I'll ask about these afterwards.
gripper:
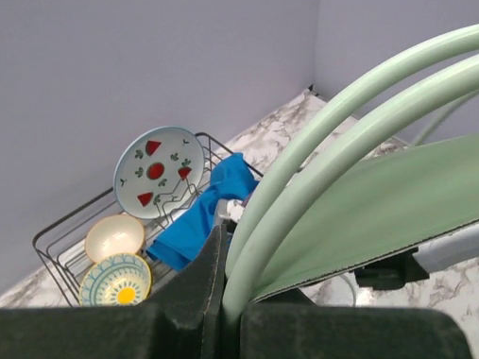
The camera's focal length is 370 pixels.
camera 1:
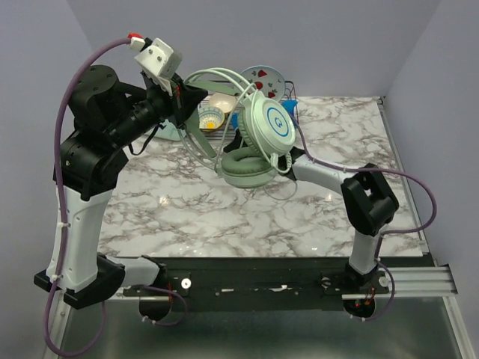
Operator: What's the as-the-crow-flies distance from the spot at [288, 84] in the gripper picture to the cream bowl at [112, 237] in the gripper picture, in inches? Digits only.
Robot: 24
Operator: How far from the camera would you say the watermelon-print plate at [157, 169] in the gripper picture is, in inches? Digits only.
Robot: 30
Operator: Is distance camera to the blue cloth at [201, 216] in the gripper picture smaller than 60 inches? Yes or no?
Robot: Yes.
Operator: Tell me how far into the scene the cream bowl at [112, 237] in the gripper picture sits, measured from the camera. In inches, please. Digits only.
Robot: 29
